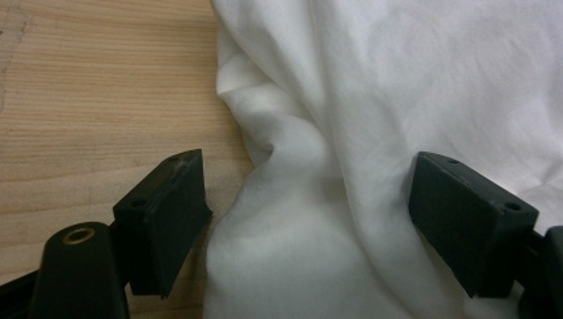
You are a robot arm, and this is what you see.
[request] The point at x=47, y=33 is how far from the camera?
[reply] around 13.4 cm
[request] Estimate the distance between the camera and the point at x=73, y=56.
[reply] around 13.2 cm
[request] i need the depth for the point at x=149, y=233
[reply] around 6.4 cm
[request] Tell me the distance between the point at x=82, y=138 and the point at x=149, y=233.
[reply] around 8.1 cm
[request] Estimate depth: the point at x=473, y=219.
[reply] around 7.1 cm
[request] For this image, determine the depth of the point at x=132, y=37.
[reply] around 14.1 cm
